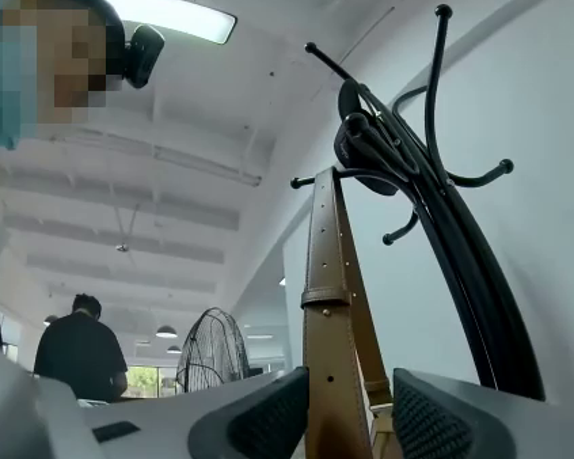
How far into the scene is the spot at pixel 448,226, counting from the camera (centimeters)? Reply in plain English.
The distance between the camera and the spot at pixel 448,226 comes out to 16.9 cm.

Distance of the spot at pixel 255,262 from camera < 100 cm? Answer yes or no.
No

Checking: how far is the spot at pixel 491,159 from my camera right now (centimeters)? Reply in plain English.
Along the camera's viewing axis, the spot at pixel 491,159 is 40.0 cm out.

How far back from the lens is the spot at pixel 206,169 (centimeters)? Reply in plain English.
From the lens, the spot at pixel 206,169 is about 252.4 cm away.

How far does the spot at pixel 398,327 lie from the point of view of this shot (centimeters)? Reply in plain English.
The depth of the spot at pixel 398,327 is 55.5 cm.

